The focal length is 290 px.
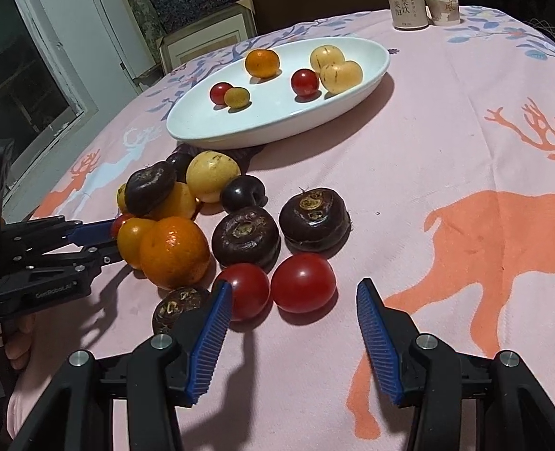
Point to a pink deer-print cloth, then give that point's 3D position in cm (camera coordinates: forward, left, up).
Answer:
[508, 172], at (14.3, -14.8, 3.3)

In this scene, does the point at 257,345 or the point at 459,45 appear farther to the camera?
the point at 459,45

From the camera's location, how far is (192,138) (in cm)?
23.8

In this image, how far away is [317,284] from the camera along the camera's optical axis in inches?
5.13

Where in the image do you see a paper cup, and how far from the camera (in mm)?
(442, 2), 327 mm

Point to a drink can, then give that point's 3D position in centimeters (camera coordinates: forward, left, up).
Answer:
(407, 4), at (34.9, -21.1, 36.7)

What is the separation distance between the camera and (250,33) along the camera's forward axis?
1.221 meters

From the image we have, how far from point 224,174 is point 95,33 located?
164.1 centimetres

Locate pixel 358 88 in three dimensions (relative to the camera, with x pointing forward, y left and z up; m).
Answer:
(0.207, -0.063, 0.108)

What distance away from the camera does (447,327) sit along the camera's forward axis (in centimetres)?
10.8

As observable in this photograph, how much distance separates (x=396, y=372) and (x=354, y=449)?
2.18 inches

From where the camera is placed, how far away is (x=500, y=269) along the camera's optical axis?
11.3 centimetres

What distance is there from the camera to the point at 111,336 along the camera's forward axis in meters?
0.174

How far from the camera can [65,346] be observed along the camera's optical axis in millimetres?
181

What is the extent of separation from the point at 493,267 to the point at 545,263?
0.109ft

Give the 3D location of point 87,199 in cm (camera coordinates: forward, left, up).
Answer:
(32.7, 25.2, 3.1)

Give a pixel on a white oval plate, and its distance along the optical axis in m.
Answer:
(355, 101), 0.222 m

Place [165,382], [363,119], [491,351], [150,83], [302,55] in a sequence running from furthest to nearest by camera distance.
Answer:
[150,83] → [302,55] → [363,119] → [491,351] → [165,382]

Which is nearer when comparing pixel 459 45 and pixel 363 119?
pixel 363 119

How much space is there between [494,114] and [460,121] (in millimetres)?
35

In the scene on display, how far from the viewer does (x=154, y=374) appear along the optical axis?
0.065 metres
